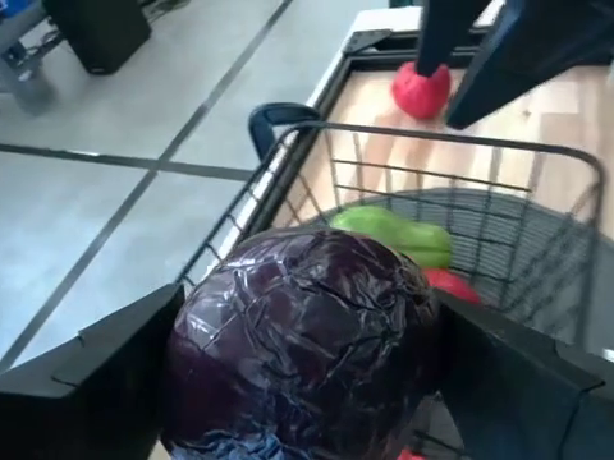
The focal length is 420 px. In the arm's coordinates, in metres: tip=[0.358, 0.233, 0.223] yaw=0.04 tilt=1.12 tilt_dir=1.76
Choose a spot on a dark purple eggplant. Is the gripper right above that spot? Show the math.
Dark purple eggplant: pixel (299, 339)
Spot straight below the gripper: (309, 305)
Error right in the image ≈ 0.003 m
Error up in the image ≈ -0.024 m
Image right, in the arm's axes = (cos(yaw), sin(yaw)) = (cos(0.04), sin(0.04)) = (0.999, 0.040)
Image up, in the arm's axes = (-sin(yaw), cos(yaw)) = (-0.040, 0.999)
Move = error right · image right + error up · image up = 0.003 · (0.999, 0.040) + (-0.024) · (-0.040, 0.999) = (0.004, -0.024) m
Target = tip + move = (0.358, 0.233) + (0.004, -0.024) = (0.362, 0.209) m
Distance to move = √(0.004² + (-0.024)²) = 0.024 m
Lined up (within 0.02 m)? 0.024 ≥ 0.02, so no
